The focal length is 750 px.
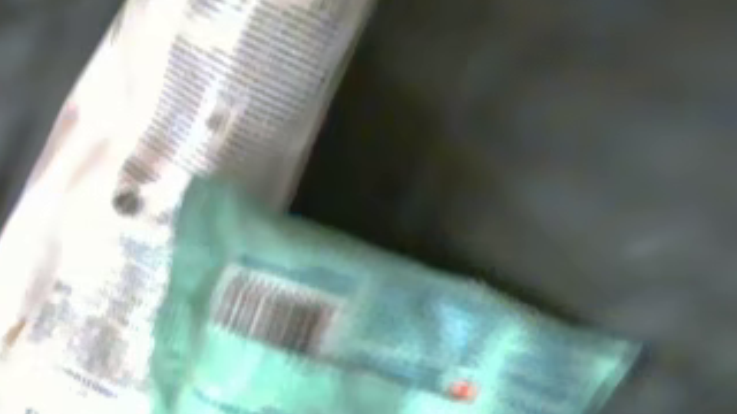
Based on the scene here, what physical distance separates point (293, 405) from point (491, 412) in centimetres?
5.4

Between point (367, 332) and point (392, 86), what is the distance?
0.075 meters

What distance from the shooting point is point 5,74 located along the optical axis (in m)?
0.204

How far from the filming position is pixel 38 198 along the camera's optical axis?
0.181 m

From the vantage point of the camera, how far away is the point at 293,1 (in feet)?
0.533

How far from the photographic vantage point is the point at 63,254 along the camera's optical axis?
17.9cm

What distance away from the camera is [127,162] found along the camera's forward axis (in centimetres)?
17.4

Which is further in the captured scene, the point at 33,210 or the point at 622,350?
the point at 622,350

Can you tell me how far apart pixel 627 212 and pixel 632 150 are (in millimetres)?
18

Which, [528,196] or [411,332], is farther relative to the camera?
[528,196]

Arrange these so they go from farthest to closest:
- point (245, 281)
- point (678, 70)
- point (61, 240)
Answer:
point (678, 70)
point (61, 240)
point (245, 281)

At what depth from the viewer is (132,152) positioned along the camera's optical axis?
0.174 m

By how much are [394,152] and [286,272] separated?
0.216ft

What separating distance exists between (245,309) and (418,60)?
9.1 centimetres

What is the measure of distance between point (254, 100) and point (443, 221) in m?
0.073

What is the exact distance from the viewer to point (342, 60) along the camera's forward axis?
178 mm

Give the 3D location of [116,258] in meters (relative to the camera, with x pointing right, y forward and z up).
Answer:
(-0.061, 0.179, -0.013)

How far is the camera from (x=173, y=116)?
17.1cm

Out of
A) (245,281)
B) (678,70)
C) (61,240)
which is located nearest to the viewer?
(245,281)

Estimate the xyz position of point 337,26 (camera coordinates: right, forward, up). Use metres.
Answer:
(-0.007, 0.170, 0.041)

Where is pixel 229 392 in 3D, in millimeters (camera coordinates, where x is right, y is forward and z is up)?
(-30, 161, -40)

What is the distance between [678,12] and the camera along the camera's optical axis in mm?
214

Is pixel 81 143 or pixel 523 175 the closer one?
pixel 81 143
